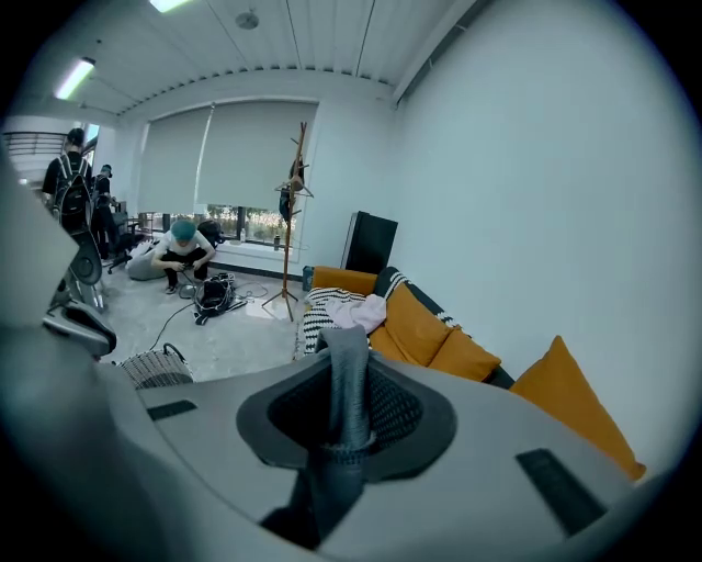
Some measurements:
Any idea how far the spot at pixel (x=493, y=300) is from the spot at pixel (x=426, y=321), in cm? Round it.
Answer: 27 cm.
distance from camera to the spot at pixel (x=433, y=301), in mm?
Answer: 837 mm.
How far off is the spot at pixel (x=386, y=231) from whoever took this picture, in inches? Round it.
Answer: 60 in.
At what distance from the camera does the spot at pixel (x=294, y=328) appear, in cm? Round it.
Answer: 138 cm.
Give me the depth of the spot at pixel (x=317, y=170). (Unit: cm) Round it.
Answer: 186 cm.
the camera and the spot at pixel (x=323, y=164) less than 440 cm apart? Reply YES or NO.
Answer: YES.
